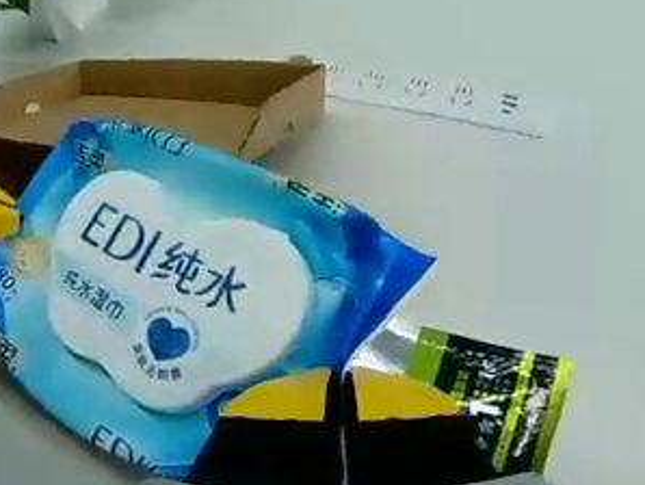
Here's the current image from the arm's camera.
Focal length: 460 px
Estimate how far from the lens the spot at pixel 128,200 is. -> 16.3 cm
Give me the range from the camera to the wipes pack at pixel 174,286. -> 14.5 cm
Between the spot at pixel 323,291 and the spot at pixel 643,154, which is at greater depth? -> the spot at pixel 643,154
